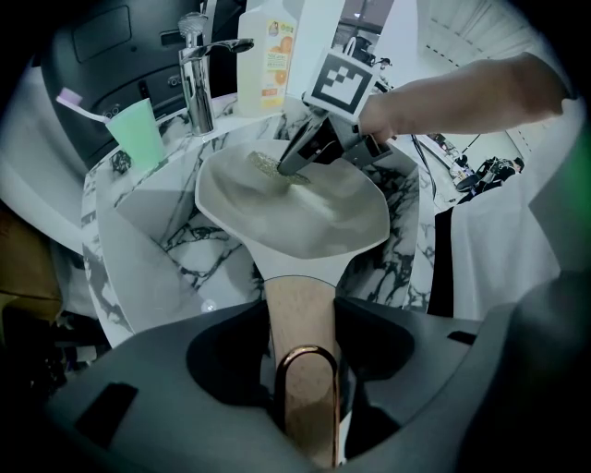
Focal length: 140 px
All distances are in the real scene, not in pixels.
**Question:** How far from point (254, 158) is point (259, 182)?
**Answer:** 78 mm

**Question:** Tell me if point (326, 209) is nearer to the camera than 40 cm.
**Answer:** yes

